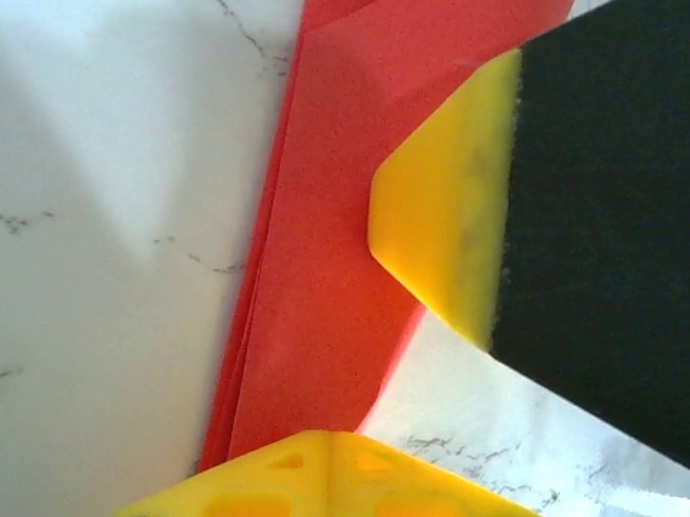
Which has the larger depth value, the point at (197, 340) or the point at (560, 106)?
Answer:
point at (197, 340)
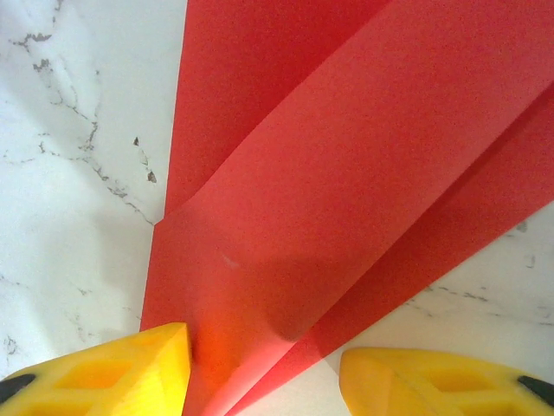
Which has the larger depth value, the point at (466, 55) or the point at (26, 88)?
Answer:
point at (26, 88)
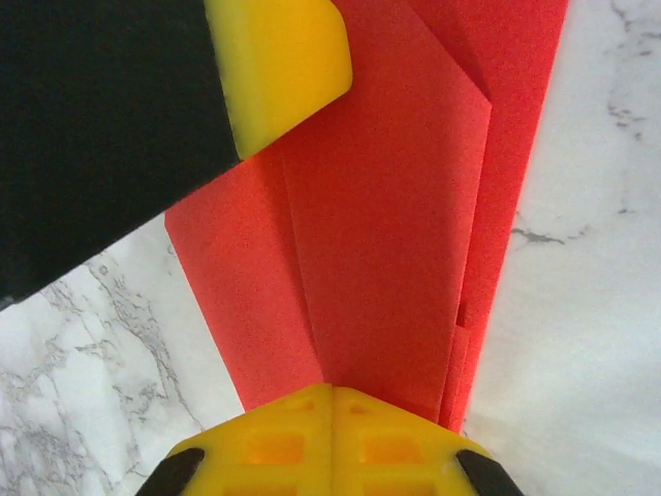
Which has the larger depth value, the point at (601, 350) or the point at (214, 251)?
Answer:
point at (214, 251)
